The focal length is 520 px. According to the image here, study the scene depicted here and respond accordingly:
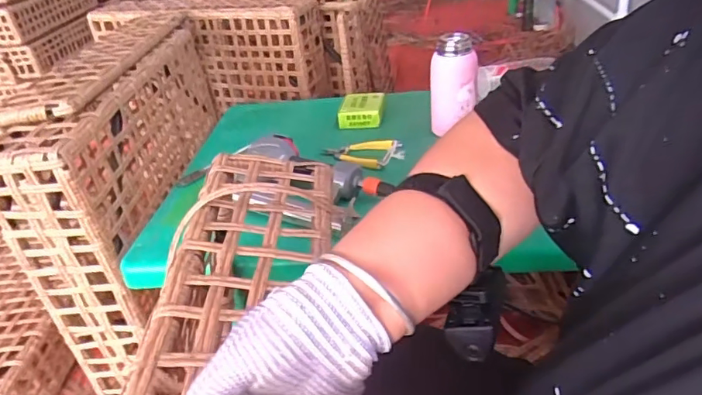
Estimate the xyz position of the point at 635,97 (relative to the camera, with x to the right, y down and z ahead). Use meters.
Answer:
(0.142, -0.050, 0.256)

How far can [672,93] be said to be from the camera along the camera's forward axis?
0.243 m

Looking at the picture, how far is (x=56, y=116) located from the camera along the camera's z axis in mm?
743

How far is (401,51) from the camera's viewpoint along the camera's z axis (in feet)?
7.591

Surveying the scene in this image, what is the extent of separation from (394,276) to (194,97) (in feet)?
3.294

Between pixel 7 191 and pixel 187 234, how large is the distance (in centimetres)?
37.7

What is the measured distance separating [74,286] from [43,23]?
1.588 metres

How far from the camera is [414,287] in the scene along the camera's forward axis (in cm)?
29.5

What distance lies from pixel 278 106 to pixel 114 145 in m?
0.442

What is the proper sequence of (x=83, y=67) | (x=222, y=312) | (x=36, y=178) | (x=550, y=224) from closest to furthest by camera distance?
(x=550, y=224)
(x=222, y=312)
(x=36, y=178)
(x=83, y=67)

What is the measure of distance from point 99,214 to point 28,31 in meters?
1.554

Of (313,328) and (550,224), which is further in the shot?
(550,224)

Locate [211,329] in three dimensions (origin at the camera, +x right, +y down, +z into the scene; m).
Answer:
(-0.099, 0.094, 0.368)

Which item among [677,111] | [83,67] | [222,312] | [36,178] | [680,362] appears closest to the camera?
[680,362]

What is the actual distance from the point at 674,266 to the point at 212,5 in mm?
1220

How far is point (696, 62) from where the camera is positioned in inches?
9.21

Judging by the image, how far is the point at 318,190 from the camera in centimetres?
55.2

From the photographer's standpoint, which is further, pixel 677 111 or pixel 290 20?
pixel 290 20

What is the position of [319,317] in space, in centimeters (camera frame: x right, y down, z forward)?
(-1.6, 6.2, 26.5)

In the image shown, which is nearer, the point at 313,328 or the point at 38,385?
the point at 313,328

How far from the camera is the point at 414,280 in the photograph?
295mm

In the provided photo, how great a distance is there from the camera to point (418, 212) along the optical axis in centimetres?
31.1

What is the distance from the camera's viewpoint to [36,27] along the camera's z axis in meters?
1.905
